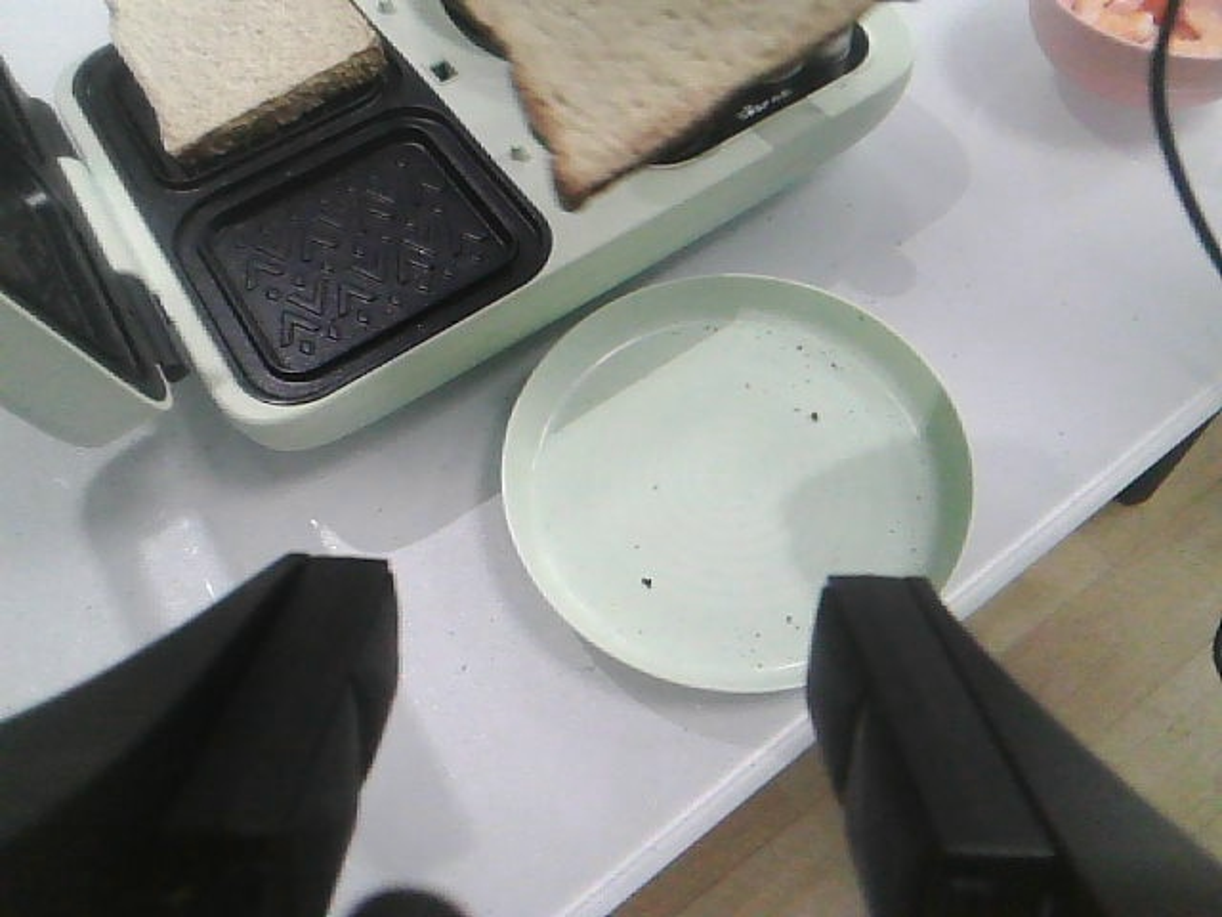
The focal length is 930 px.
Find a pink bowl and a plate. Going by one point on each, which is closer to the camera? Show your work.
Pink bowl: pixel (1110, 65), depth: about 44.1 cm
Plate: pixel (728, 440), depth: about 39.4 cm
Compare the depths: 39.4 < 44.1
Answer: plate
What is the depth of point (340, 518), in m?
0.391
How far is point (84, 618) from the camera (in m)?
0.376
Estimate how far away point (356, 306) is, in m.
0.378
